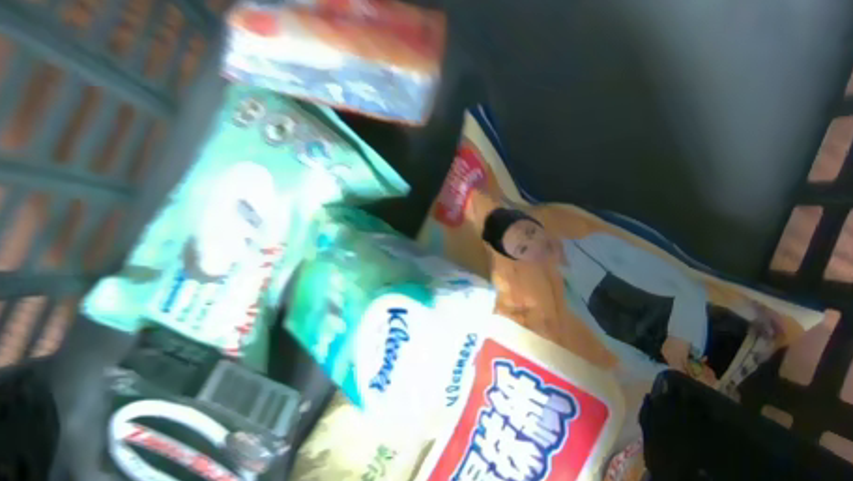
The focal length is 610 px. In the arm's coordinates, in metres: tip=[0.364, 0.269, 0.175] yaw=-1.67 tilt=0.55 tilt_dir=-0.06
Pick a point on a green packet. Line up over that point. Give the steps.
Green packet: at (283, 163)
Spot straight below the gripper: (346, 331)
Gap right in the picture: about -0.024 m
Gap up in the picture: about 0.055 m
Picture right, in the arm's axes = (cos(yaw), sin(yaw)) = (cos(-1.67), sin(-1.67)) = (-0.099, -0.995)
Picture up, in the arm's axes = (-sin(yaw), cos(yaw)) = (0.995, -0.099)
Move = gap right * picture right + gap up * picture up = -0.024 * (-0.099, -0.995) + 0.055 * (0.995, -0.099) = (0.057, 0.018) m
Target = tip + move = (0.364, 0.269) + (0.057, 0.018) = (0.421, 0.287) m
Distance to move = sqrt(0.057^2 + 0.018^2) = 0.060 m
Already lined up (within 0.02 m)? 0.060 >= 0.02, so no
